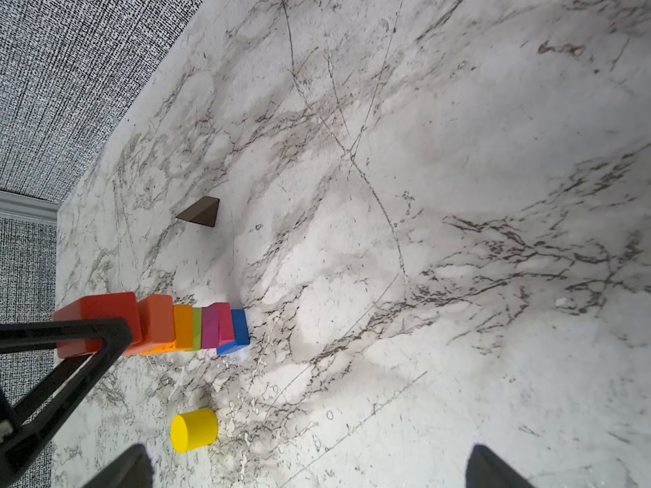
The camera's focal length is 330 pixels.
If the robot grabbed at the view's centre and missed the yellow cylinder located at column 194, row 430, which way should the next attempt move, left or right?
Left
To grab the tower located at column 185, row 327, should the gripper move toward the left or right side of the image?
Left
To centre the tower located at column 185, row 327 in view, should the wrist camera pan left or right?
Left
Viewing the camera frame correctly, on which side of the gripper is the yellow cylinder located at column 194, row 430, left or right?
Left
